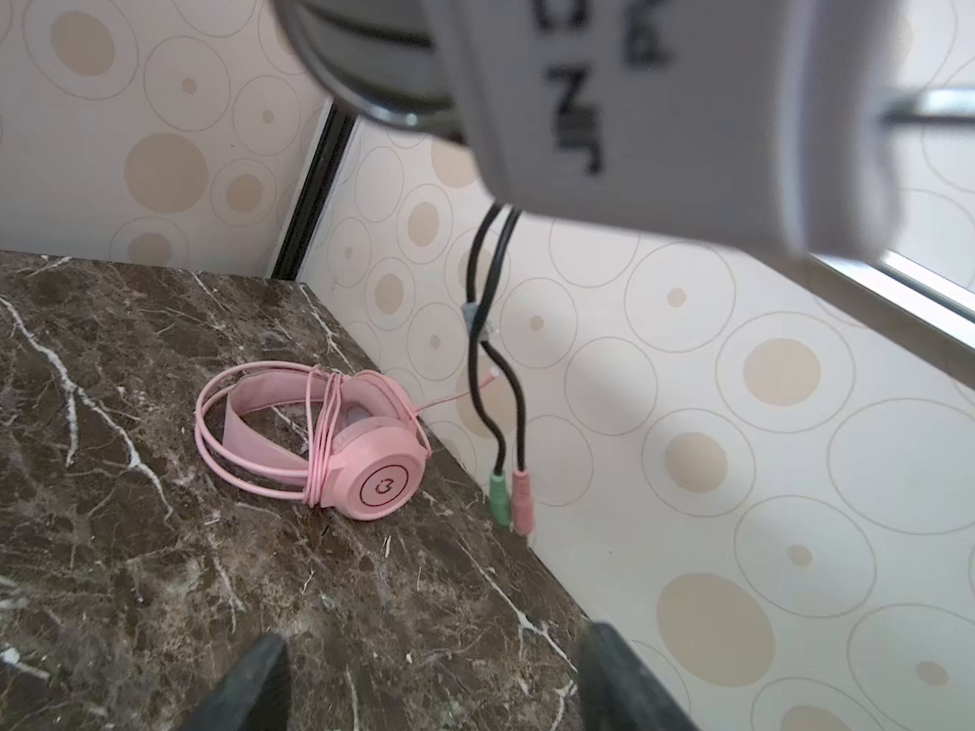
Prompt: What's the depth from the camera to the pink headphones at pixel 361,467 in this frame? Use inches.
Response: The pink headphones at pixel 361,467 sits about 17.3 in away.

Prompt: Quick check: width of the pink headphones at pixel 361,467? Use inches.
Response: roughly 5.8 in

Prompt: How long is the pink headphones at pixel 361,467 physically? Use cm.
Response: 24.2 cm end to end.

